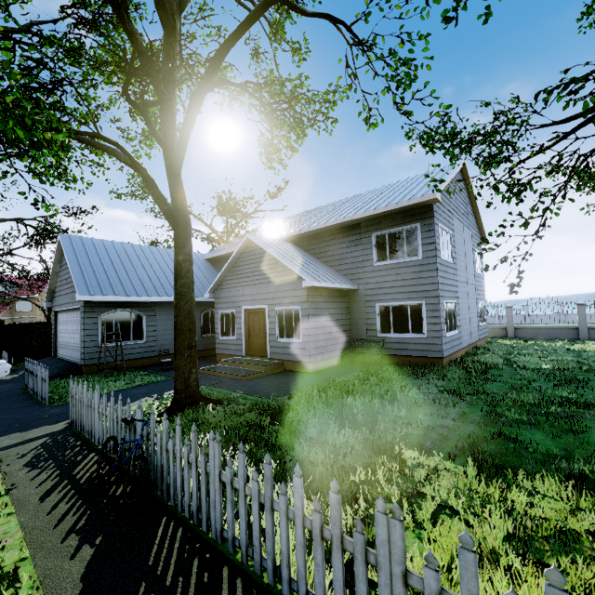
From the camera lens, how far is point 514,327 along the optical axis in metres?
18.8

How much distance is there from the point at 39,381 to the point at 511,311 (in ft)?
78.1

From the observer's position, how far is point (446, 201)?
41.5 feet

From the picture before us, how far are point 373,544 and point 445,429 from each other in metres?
3.11

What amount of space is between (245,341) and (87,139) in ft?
29.4

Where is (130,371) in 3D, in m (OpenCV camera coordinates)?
(-7.36, 3.26, 13.12)

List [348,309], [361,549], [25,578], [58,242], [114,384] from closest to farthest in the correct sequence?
[361,549] → [25,578] → [114,384] → [348,309] → [58,242]

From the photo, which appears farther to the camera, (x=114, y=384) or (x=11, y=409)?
(x=114, y=384)

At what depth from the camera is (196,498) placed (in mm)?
3475

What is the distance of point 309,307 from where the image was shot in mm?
11180

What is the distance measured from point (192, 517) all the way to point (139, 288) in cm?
1300

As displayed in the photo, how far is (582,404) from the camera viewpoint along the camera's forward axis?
647cm

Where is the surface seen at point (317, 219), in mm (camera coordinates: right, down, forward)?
(1005, -3904, 14961)

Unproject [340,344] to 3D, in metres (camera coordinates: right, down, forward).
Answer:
(1.84, 2.00, 12.67)

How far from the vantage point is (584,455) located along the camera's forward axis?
4.35m

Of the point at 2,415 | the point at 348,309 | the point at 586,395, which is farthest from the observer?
the point at 348,309

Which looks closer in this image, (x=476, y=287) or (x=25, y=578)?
(x=25, y=578)

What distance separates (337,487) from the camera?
7.32 feet

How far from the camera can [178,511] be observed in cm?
372

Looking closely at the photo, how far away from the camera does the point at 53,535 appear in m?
3.38

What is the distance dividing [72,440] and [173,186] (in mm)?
6268

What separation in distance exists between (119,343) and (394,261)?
12.7m

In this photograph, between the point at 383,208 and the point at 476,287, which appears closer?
the point at 383,208
